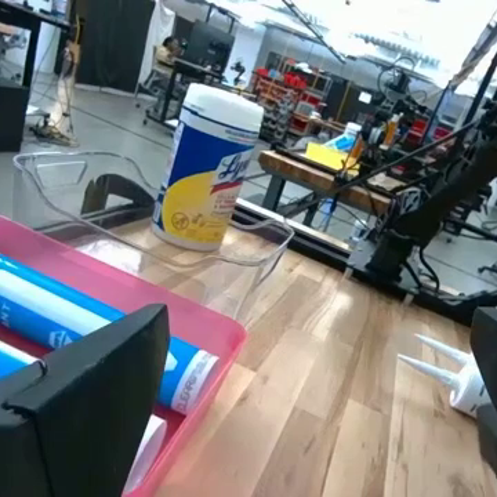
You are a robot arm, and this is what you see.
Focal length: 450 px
foreground pick, the blue-and-white silicone tube @ [36, 305] vs the wipes canister @ [221, 119] - The blue-and-white silicone tube
the wipes canister @ [221, 119] width (real) - 104 mm
longest extent of the wipes canister @ [221, 119] - 226 mm
